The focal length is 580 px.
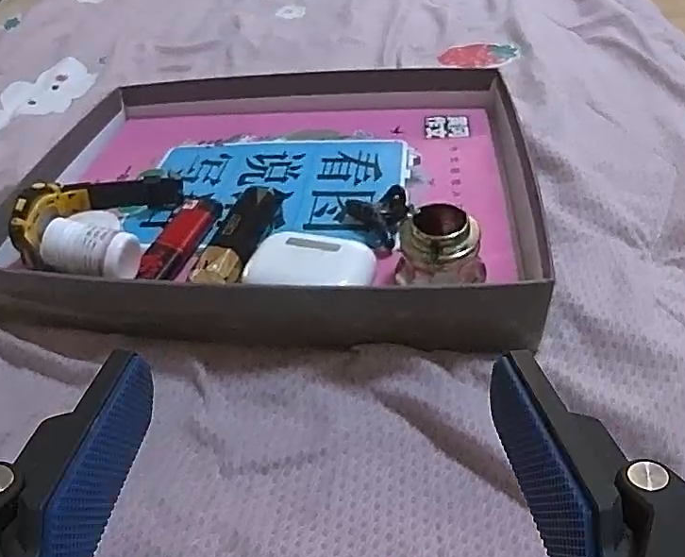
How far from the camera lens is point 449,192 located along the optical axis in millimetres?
327

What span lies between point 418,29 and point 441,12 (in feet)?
0.181

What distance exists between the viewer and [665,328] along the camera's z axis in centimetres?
23.4

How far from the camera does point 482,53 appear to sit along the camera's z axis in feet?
1.608

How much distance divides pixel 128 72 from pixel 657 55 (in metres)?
0.513

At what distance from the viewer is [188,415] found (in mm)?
242

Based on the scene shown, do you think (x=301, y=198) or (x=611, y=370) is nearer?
(x=611, y=370)

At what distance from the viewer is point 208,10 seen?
2.048 ft

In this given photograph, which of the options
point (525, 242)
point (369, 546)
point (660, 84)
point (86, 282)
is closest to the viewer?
point (369, 546)

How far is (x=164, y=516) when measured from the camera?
20.4 cm

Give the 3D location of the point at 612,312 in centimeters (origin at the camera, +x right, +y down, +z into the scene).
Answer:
(12.1, 1.8, 24.3)

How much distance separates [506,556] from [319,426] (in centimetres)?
9.2

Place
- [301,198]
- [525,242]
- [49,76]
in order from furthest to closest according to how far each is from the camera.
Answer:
[49,76] → [301,198] → [525,242]

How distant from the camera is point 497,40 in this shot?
1.665ft

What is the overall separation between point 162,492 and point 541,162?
280 mm

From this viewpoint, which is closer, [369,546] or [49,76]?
[369,546]

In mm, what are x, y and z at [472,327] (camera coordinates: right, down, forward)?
(54, 21, 241)

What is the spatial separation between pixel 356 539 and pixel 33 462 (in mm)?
142

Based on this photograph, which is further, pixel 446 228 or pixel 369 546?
pixel 446 228

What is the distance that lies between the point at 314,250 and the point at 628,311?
14.7 centimetres

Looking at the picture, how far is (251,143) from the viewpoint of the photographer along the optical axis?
0.393m

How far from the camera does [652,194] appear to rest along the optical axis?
32.1 cm

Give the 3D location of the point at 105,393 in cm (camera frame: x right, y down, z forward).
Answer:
(-4.2, 2.1, 9.7)
